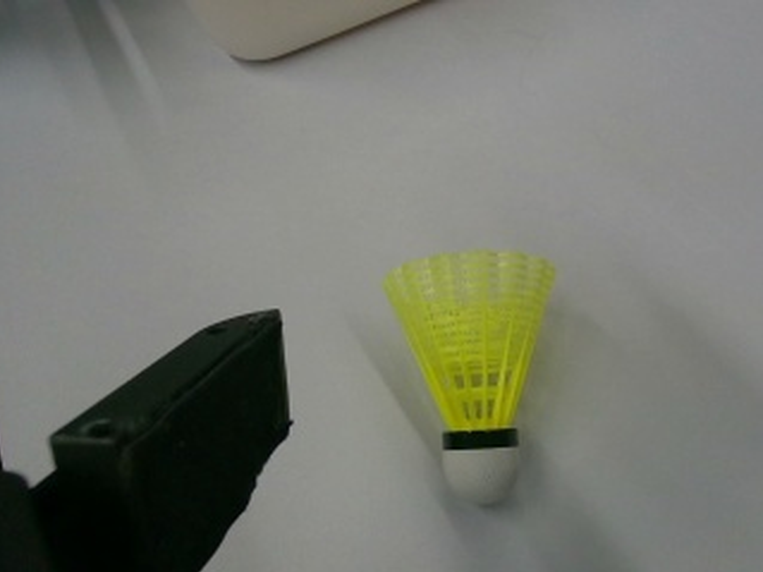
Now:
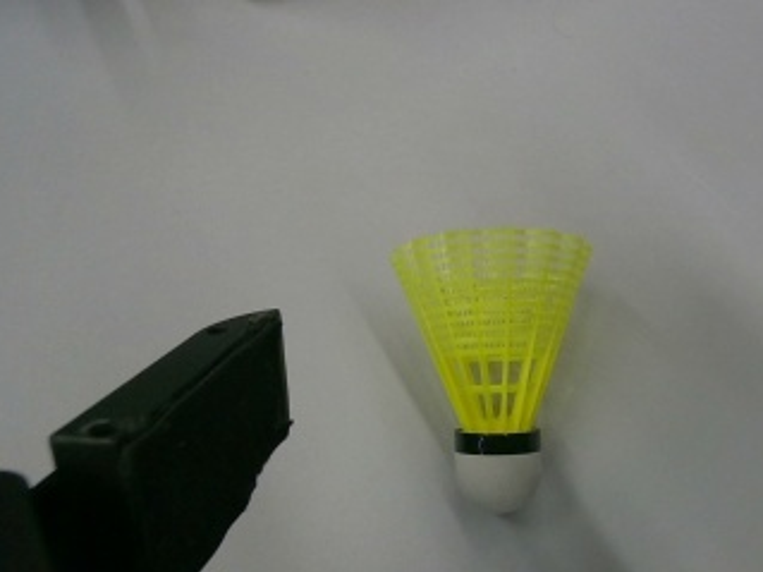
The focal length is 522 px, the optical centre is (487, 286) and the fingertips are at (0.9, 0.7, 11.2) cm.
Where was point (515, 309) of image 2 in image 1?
[490, 321]
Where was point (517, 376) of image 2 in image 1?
[495, 379]
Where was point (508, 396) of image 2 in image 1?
[488, 397]
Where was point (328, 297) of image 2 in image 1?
[324, 322]
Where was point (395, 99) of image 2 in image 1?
[382, 150]
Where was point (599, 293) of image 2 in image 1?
[566, 312]
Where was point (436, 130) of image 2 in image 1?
[418, 176]
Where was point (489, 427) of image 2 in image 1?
[472, 425]
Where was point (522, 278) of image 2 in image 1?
[496, 294]
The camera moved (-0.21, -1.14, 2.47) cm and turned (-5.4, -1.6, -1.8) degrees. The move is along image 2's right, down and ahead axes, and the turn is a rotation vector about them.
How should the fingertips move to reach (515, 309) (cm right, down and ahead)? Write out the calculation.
In image 1: (490, 321)
Lens distortion: small
Corrected for the turn = (490, 321) rotated by (5.4, 1.6, 1.8) degrees = (504, 272)
Shift in y = 272 - 309 = -37 px
Pixels from centre = 272 - 286 = -14 px
Depth = (focal length * move down - pixels from centre * move ahead) / shift = (522 * (-1.14) - (-14) * 2.47) / (-37) = (-595.08 - (-34.58)) / (-37) = -560.5 / (-37) = 15.1 cm
Right of the camera = (x - centre x) * depth / focal length = (515 - 487) * 15.1 / 522 = 0.8 cm
Down from the camera = (y - centre y) * depth / focal length = (309 - 286) * 15.1 / 522 = 0.7 cm
Offset = (right, down, depth) - fingertips = (0.8, 0.7, 15.1) - (0.9, 0.7, 11.2) = (-0.1, 0.0, 3.9) cm
Is that point where the fingertips would close? no
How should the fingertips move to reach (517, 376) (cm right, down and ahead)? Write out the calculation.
In image 1: (495, 379)
Lens distortion: small
Corrected for the turn = (495, 379) rotated by (5.4, 1.6, 1.8) degrees = (507, 329)
Shift in y = 329 - 376 = -47 px
Pixels from centre = 329 - 286 = 43 px
Depth = (focal length * move down - pixels from centre * move ahead) / shift = (522 * (-1.14) - 43 * 2.47) / (-47) = (-595.08 - 106.21) / (-47) = -701.29 / (-47) = 14.9 cm
Right of the camera = (x - centre x) * depth / focal length = (517 - 487) * 14.9 / 522 = 0.9 cm
Down from the camera = (y - centre y) * depth / focal length = (376 - 286) * 14.9 / 522 = 2.6 cm
Offset = (right, down, depth) - fingertips = (0.9, 2.6, 14.9) - (0.9, 0.7, 11.2) = (0.0, 1.9, 3.7) cm
Is that point where the fingertips would close? no
